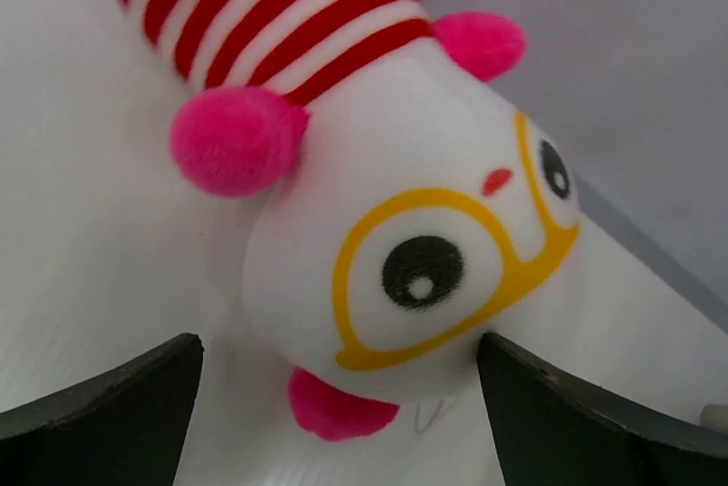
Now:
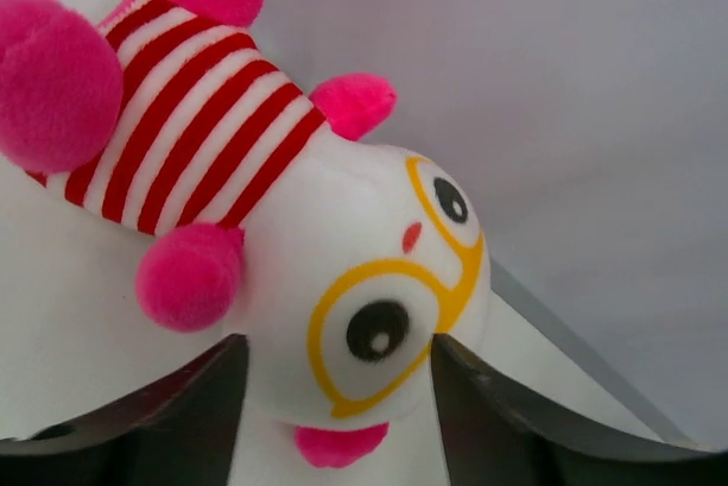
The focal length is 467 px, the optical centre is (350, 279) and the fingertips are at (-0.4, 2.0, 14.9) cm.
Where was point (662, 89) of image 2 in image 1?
out of view
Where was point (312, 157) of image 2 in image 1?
[411, 58]
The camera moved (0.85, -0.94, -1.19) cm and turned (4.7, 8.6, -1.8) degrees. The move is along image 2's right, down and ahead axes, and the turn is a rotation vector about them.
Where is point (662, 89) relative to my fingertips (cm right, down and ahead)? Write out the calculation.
Match in image 1: out of view, so can't triangulate
Estimated depth ≈ 17.6 cm
Right of the camera ≈ 11.9 cm
Down from the camera ≈ -7.3 cm
From the fingertips = (right, down, depth) − fingertips = (11.9, -7.3, 17.6) − (-0.4, 2.0, 14.9) = (12.3, -9.3, 2.7) cm
If I closed now, would that point be between the fingertips? no
